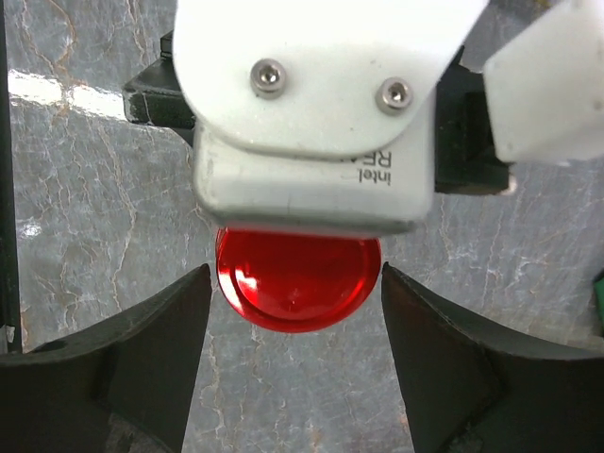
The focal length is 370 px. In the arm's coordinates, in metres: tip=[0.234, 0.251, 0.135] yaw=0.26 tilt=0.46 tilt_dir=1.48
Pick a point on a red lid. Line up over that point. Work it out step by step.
Red lid: at (293, 283)
Going straight down, the gripper lands at: (295, 278)
Error right in the picture ≈ -0.001 m
Error up in the picture ≈ 0.002 m
Picture right, in the arm's axes = (cos(yaw), sin(yaw)) = (cos(0.26), sin(0.26)) = (0.966, 0.257)
Picture up, in the arm's axes = (-sin(yaw), cos(yaw)) = (-0.257, 0.966)
Move = error right × picture right + error up × picture up = -0.001 × (0.966, 0.257) + 0.002 × (-0.257, 0.966) = (-0.001, 0.002) m
Goal = tip + move = (0.234, 0.251) + (-0.001, 0.002) = (0.233, 0.253) m
Length of the move = √((-0.001)² + 0.002²) = 0.002 m
Lined up already (within 0.02 m)? 0.002 < 0.02, so yes
